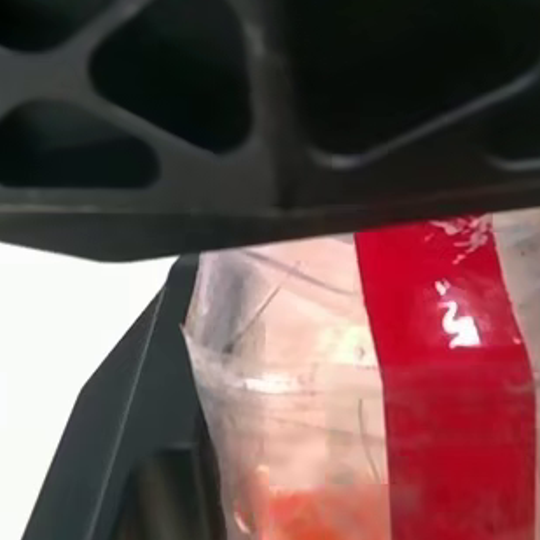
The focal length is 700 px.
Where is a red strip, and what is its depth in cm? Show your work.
Pixel: (455, 364)
Opposite edges: (387, 419), (533, 402)
Size in the image = sqrt((533 - 387)**2 + (419 - 402)**2) = 147 px
Real size ~ 1.2 cm
Distance from the camera = focal length * real size / size in the image = 700 * 1.2 / 147 = 5.7 cm
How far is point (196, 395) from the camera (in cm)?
6.3
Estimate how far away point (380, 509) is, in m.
0.062
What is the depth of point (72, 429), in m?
0.064
